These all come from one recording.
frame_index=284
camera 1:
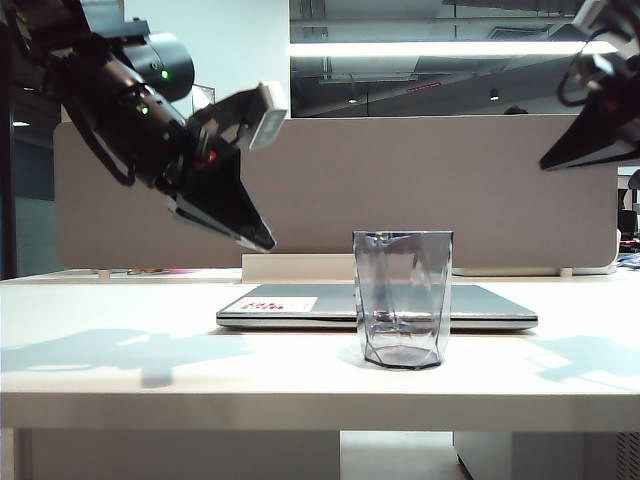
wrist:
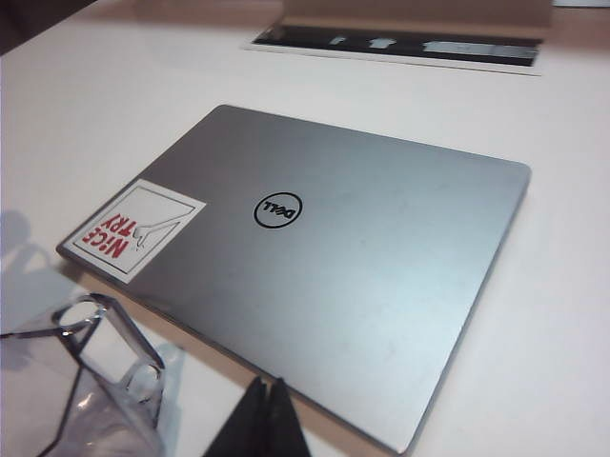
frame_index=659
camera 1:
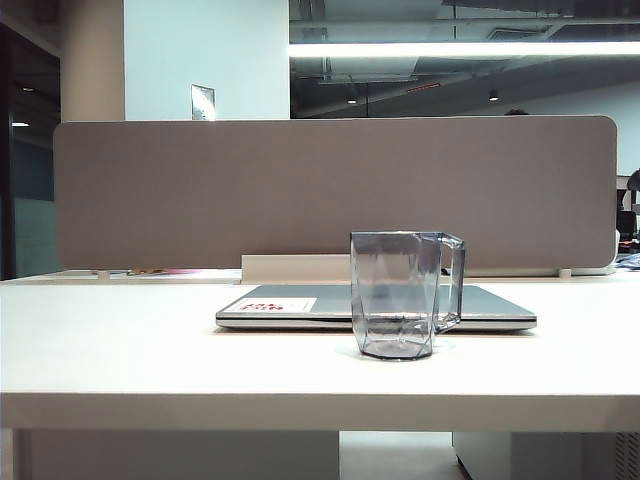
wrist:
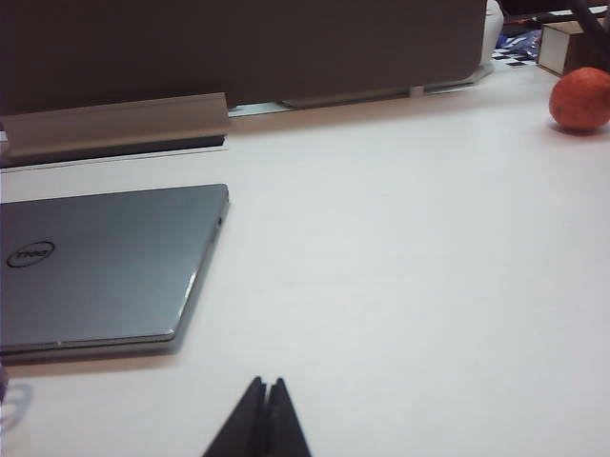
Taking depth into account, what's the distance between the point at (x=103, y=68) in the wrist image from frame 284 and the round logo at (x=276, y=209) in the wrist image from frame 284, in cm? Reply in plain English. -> Straight-line distance, the point at (x=103, y=68) in the wrist image from frame 284 to the round logo at (x=276, y=209) in the wrist image from frame 284: 49.0 centimetres.
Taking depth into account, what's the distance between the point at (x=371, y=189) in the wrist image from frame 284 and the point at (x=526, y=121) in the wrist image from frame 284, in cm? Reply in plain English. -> Straight-line distance, the point at (x=371, y=189) in the wrist image from frame 284 to the point at (x=526, y=121) in the wrist image from frame 284: 16.8 centimetres.
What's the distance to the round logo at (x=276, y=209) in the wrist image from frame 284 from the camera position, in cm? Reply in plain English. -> The z-distance from the camera to the round logo at (x=276, y=209) in the wrist image from frame 284 is 34.7 centimetres.
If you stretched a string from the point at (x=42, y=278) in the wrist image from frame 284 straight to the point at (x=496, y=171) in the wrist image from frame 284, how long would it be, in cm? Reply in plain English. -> The point at (x=496, y=171) in the wrist image from frame 284 lies at a distance from the point at (x=42, y=278) in the wrist image from frame 284 of about 38.6 centimetres.
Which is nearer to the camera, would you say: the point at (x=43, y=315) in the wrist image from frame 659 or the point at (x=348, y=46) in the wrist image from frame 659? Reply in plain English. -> Of the point at (x=43, y=315) in the wrist image from frame 659 and the point at (x=348, y=46) in the wrist image from frame 659, the camera is closer to the point at (x=43, y=315) in the wrist image from frame 659.
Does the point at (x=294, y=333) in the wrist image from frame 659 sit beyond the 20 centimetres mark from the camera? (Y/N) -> Y
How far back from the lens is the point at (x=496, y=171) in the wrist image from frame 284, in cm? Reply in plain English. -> Relative to the camera, the point at (x=496, y=171) in the wrist image from frame 284 sits at a depth of 32.7 centimetres.
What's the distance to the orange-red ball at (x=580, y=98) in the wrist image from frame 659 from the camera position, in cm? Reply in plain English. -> Seen from the camera, the orange-red ball at (x=580, y=98) in the wrist image from frame 659 lies at a depth of 51.4 centimetres.
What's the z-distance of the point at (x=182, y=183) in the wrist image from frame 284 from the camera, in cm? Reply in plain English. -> The point at (x=182, y=183) in the wrist image from frame 284 is at a depth of 39.6 centimetres.
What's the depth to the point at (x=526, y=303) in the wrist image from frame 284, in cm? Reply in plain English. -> By my estimate, the point at (x=526, y=303) in the wrist image from frame 284 is 27.5 centimetres from the camera.
